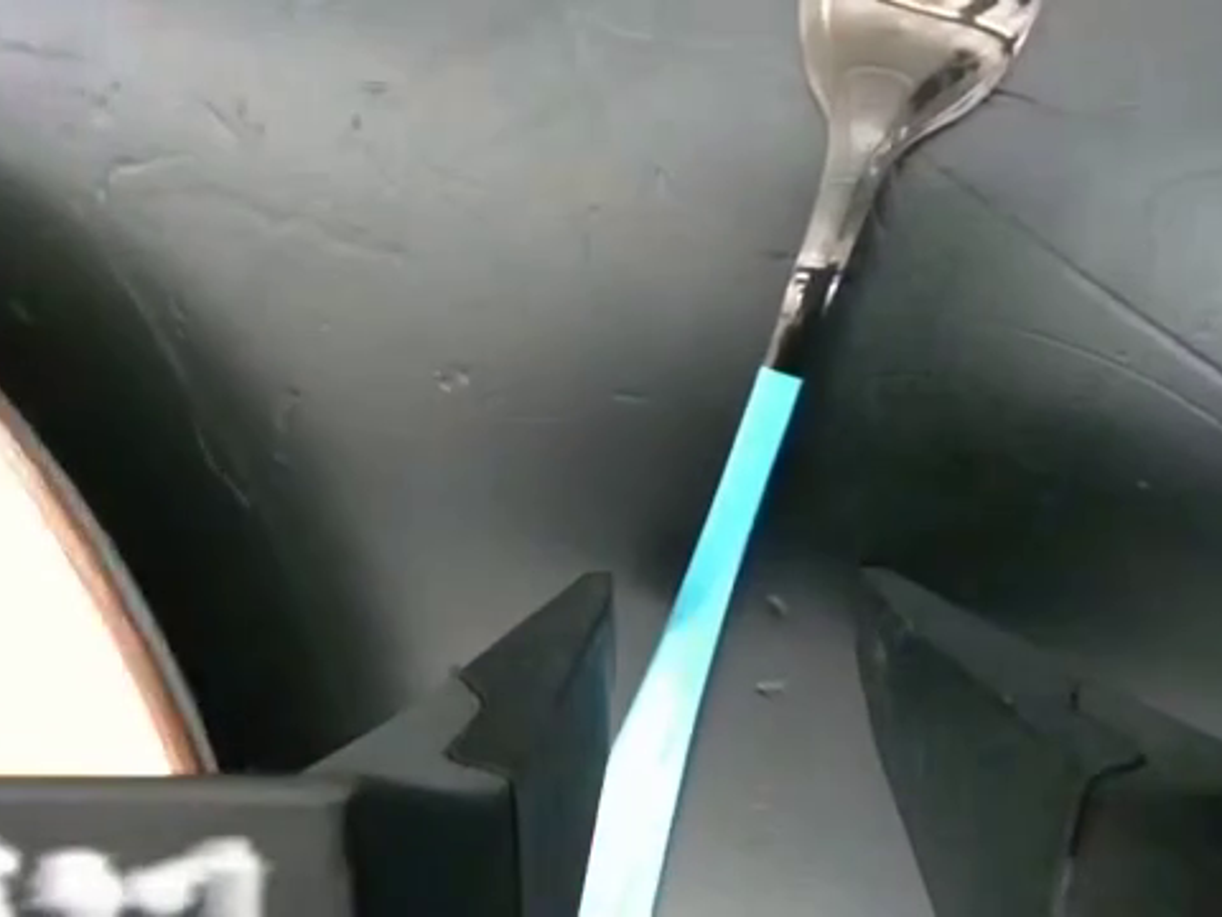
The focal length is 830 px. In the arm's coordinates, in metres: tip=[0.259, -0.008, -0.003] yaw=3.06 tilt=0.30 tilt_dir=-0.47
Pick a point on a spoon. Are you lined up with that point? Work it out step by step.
Spoon: pixel (910, 59)
Where the gripper would land: (741, 586)
Error right in the picture ≈ 0.018 m
Error up in the picture ≈ 0.068 m
Picture right, in the arm's axes = (cos(yaw), sin(yaw)) = (cos(3.06), sin(3.06)) = (-0.997, 0.082)
Picture up, in the arm's axes = (-sin(yaw), cos(yaw)) = (-0.082, -0.997)
Move = error right · picture right + error up · picture up = 0.018 · (-0.997, 0.082) + 0.068 · (-0.082, -0.997) = (-0.024, -0.066) m
New position = tip + move = (0.259, -0.008) + (-0.024, -0.066) = (0.235, -0.074) m
Length of the move = √((-0.024)² + (-0.066)²) = 0.070 m
Lined up (within 0.02 m)? 0.070 ≥ 0.02, so no
